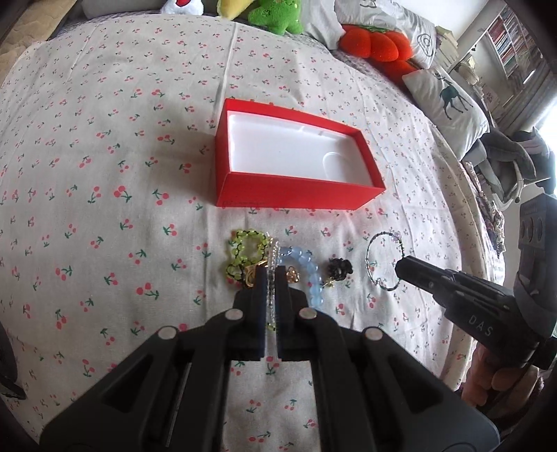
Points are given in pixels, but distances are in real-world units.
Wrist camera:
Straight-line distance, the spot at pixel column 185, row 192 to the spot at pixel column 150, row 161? 4.9 cm
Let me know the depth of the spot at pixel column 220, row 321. 7.4 cm
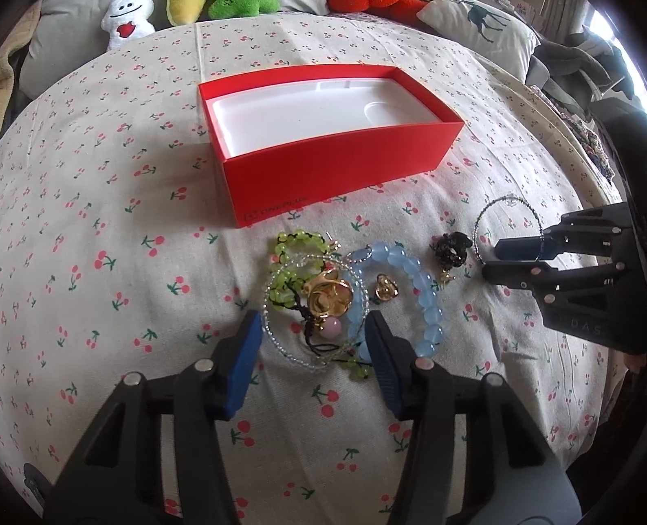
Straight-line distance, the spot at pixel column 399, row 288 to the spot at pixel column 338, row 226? 5.4 cm
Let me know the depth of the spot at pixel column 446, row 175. 19.5 cm
